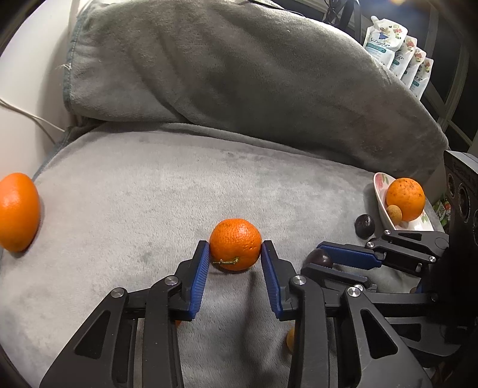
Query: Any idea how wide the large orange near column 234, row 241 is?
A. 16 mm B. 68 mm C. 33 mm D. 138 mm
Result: C
